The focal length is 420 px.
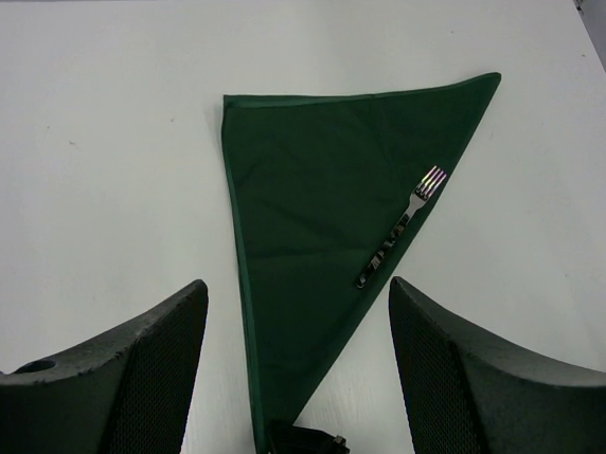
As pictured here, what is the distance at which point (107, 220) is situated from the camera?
512mm

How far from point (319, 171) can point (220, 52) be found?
0.232m

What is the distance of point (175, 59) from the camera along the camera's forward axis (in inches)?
23.30

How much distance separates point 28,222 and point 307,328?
14.29 inches

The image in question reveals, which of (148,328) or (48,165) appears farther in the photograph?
(48,165)

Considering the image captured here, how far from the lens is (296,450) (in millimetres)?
427

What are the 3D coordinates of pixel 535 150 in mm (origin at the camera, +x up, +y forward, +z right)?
(125, 676, 380)

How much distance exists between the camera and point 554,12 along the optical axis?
0.779 meters

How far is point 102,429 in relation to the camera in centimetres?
7.0

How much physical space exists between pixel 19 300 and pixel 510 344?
0.533 m

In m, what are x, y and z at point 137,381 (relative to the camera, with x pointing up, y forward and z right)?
(-0.032, 0.084, -0.034)

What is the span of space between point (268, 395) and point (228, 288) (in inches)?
5.36

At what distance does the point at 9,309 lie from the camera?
0.463 m

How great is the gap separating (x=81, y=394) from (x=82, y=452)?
1.1 centimetres

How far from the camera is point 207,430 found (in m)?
0.469

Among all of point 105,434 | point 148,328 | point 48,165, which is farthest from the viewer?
point 48,165

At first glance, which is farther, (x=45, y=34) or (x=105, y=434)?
(x=45, y=34)

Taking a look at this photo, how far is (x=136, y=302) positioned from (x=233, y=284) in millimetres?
117

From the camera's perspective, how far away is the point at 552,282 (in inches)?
24.16

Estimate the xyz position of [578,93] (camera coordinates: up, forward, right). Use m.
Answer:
(0.237, 0.732, 0.489)

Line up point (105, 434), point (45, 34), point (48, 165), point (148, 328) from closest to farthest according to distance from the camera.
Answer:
point (105, 434), point (148, 328), point (48, 165), point (45, 34)

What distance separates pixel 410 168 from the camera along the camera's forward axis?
617 mm

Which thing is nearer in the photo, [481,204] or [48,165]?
[48,165]
